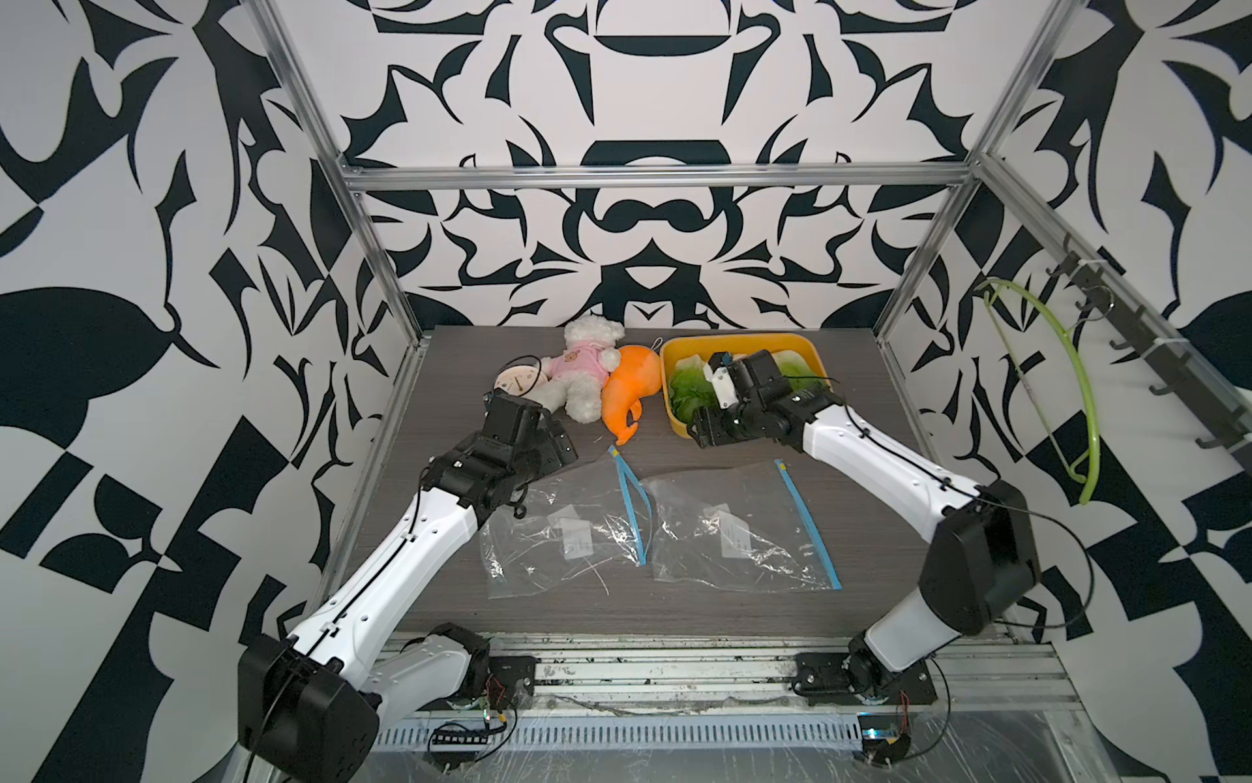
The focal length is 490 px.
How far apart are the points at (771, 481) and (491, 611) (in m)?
0.56
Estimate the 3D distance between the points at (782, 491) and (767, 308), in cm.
48.2
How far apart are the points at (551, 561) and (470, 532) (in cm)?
36.3
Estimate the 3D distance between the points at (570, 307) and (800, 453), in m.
0.75
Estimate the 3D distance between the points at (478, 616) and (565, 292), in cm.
71.0
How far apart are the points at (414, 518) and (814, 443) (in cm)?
45.0
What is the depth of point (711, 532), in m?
0.90
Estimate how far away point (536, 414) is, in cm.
62.4
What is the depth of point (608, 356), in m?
1.02
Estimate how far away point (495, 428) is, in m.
0.60
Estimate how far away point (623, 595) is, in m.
0.84
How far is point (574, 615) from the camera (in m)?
0.82
